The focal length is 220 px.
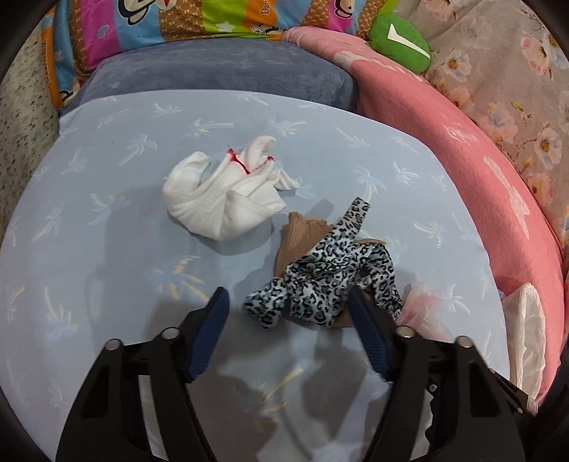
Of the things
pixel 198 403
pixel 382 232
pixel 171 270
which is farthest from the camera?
pixel 382 232

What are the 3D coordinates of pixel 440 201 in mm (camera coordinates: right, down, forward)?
(213, -43, 253)

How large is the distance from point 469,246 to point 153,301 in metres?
0.354

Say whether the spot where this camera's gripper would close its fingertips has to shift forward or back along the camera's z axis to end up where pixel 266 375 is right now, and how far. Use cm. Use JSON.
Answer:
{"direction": "back", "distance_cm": 1.8}

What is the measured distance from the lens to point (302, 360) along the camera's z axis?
12.2cm

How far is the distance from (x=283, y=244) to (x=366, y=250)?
0.053 meters

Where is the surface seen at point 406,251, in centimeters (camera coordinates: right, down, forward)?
(11.2, 1.8, 18.8)

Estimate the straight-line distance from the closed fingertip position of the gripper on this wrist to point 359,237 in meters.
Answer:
0.085

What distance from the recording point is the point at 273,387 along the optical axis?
109 mm

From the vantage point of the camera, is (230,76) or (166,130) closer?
(166,130)

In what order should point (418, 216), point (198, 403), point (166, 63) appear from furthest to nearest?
point (166, 63) > point (418, 216) > point (198, 403)

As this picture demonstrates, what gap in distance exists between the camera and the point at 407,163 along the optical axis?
10.80 inches

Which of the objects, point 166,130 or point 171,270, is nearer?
point 171,270

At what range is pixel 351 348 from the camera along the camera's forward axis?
13.2 cm

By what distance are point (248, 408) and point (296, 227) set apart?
12.2cm

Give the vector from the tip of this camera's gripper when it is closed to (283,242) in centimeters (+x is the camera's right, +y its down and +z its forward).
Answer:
(-0.4, -2.8, 1.6)

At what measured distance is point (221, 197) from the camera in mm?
135

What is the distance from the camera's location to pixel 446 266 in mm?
194

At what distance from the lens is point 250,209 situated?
115 millimetres

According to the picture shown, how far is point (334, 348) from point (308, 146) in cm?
19.8

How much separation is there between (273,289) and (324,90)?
55.3 centimetres

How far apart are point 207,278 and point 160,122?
0.201 metres

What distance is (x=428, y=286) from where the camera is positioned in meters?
0.174

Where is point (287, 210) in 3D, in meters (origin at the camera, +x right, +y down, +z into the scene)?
(-0.001, -0.018, 0.177)

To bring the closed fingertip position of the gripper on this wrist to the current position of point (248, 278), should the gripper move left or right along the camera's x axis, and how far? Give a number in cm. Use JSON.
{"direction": "left", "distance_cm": 2.7}

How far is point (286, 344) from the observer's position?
0.125 metres

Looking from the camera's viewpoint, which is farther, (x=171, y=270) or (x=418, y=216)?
(x=418, y=216)
